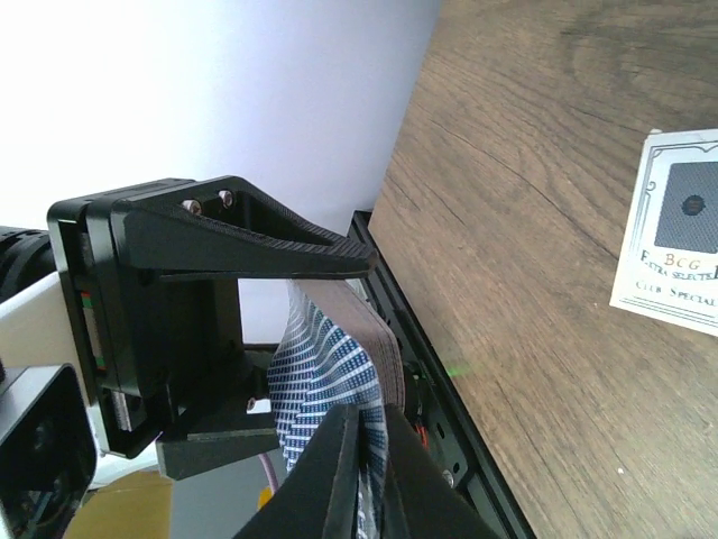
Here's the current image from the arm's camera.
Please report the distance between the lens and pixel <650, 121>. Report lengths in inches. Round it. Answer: 9 inches.
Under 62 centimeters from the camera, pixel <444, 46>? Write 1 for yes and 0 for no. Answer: 1
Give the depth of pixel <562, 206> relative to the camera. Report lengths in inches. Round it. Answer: 12 inches.
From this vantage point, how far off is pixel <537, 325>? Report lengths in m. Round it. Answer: 0.31 meters.
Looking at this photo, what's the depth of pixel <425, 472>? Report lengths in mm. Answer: 62 millimeters.
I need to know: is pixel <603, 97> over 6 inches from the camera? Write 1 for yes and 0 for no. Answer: 1
